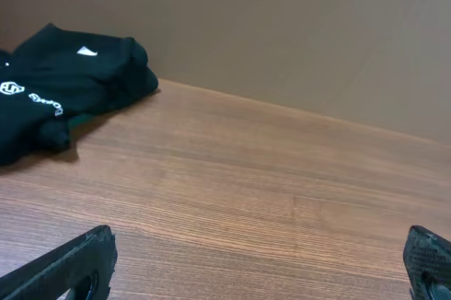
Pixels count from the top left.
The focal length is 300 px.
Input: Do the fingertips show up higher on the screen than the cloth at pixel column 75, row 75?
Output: no
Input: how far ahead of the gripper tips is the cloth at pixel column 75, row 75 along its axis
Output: 34.7 cm
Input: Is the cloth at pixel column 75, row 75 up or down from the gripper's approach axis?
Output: down
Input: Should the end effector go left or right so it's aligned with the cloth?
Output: left
